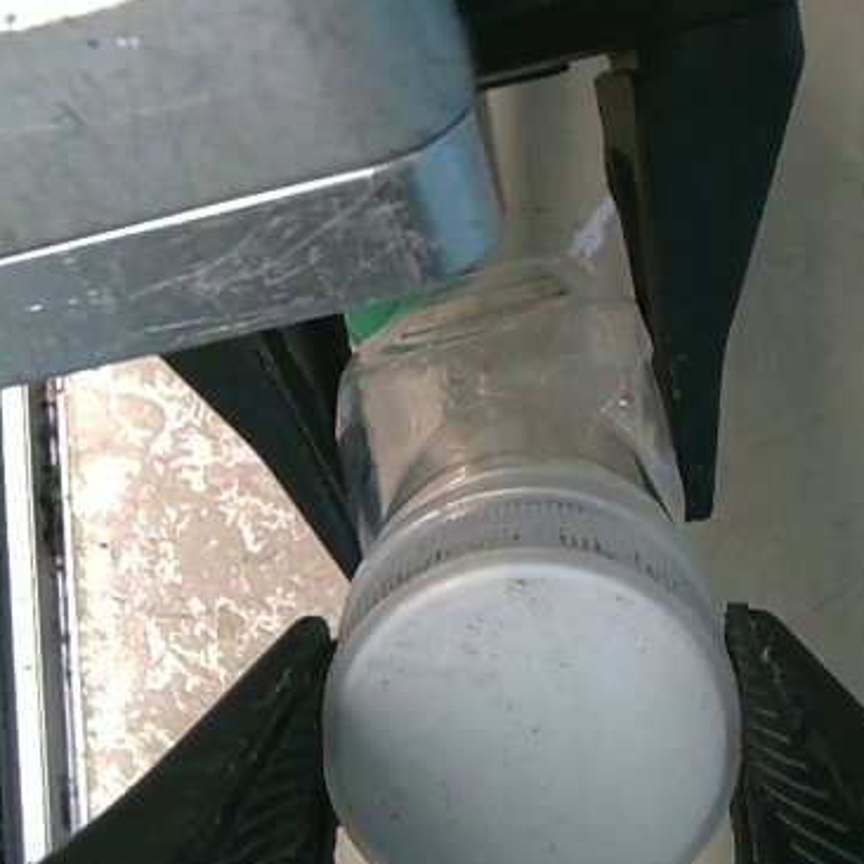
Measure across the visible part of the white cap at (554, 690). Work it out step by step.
Physical span ≈ 3.4 cm
Endpoints: (329, 690), (735, 690)
Span in pixels = 735 - 329 = 406 px
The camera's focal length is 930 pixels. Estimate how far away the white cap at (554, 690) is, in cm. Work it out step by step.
Distance from the camera = focal length * physical span / span in pixels = 930 * 3.4 / 406 = 7.8 cm
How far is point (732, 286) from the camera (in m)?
0.124
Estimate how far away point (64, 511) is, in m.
0.252
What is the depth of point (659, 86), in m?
0.108
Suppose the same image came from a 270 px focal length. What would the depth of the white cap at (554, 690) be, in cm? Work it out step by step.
Distance from the camera = focal length * physical span / span in pixels = 270 * 3.4 / 406 = 2.3 cm
